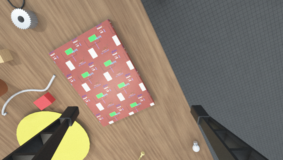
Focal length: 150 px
Which of the plate at pixel x=70, y=142 and the point at x=113, y=34 is the camera farther from? Return JSON.
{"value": "plate at pixel x=70, y=142"}
Tell me how far into the scene the gear at pixel x=28, y=17 sits, measured from the camera. Give it in inches. Return JSON.
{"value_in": 12.0}
Depth to the book at pixel x=103, y=74, please. Give it in inches. Return JSON.
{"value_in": 14.1}
In this picture, how far from the camera is the bulb at pixel x=195, y=146? Give it in inches. Return JSON.
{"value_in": 17.7}
I want to know how far the bolt at pixel x=142, y=154 is from the camera. Give it in inches. Return JSON.
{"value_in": 18.3}
Determine whether the point at x=244, y=133 is positioned at a distance of less than 20 in from the camera. Return JSON.
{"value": false}
